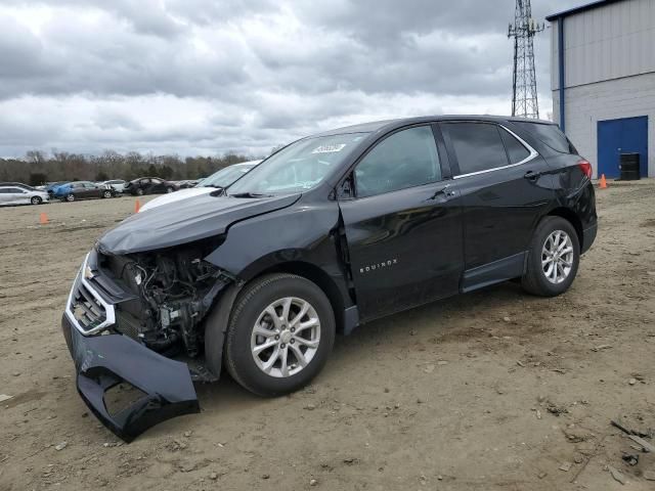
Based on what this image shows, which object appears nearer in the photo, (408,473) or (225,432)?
(408,473)

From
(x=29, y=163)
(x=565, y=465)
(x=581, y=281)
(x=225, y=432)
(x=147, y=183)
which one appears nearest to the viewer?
(x=565, y=465)

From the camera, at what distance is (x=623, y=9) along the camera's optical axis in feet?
70.3

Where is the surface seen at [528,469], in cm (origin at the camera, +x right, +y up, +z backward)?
(99, -110, -263)

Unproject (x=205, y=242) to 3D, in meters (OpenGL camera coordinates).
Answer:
(-0.77, 0.02, -3.36)

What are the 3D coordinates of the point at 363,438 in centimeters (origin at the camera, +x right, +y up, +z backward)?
(20, -108, -301)

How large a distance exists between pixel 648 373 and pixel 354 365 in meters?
1.97

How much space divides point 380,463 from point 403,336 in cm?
185

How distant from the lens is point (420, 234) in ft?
13.4

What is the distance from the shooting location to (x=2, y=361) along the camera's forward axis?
14.6ft

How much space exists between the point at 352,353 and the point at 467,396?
3.55 feet

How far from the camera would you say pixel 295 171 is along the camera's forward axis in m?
4.44

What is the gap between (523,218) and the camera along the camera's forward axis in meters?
4.84

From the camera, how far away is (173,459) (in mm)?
2902

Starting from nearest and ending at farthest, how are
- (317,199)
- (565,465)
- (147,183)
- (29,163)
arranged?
(565,465), (317,199), (147,183), (29,163)

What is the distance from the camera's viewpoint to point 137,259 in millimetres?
3355

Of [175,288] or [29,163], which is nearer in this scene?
[175,288]

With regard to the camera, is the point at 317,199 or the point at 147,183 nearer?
the point at 317,199

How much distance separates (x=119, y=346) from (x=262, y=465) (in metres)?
1.12

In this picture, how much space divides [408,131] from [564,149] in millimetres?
2080

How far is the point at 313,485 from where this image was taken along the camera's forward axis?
2.62 meters

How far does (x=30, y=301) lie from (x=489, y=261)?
5336 mm

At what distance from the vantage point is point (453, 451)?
2.82 m
